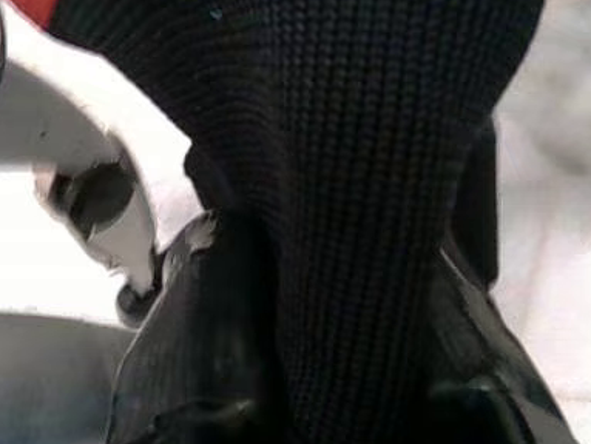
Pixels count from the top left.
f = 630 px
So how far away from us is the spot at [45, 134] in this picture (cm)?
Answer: Around 47.1 cm.
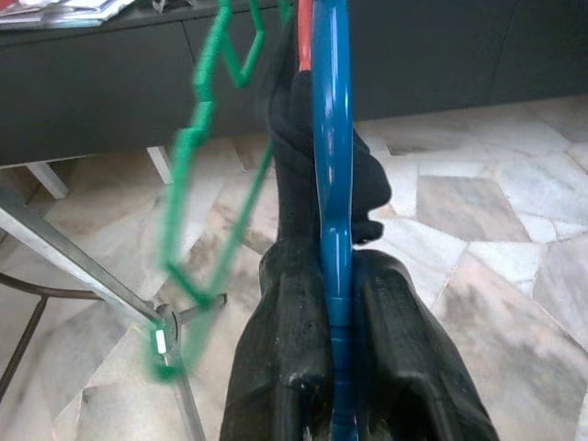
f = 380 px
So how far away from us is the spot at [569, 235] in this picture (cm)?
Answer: Around 102.9 cm.
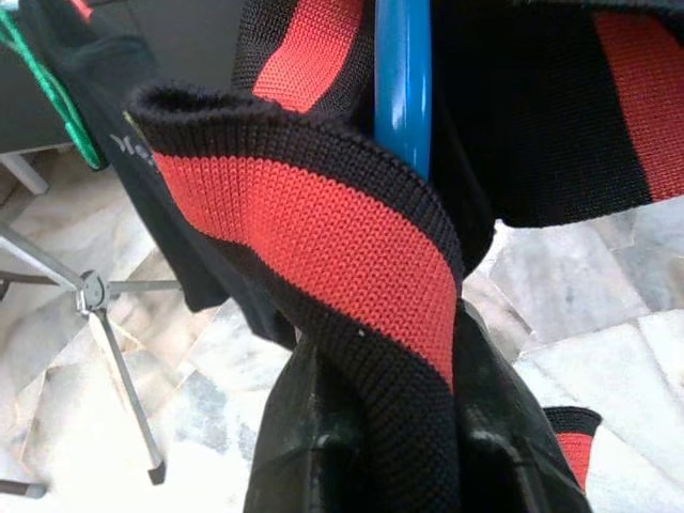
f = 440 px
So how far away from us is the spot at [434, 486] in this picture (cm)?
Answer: Around 5.3 cm.
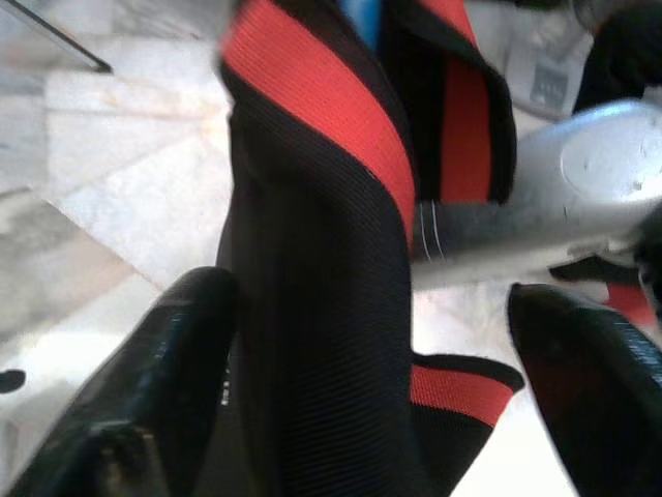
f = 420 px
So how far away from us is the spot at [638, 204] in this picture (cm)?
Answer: Around 21.7 cm.
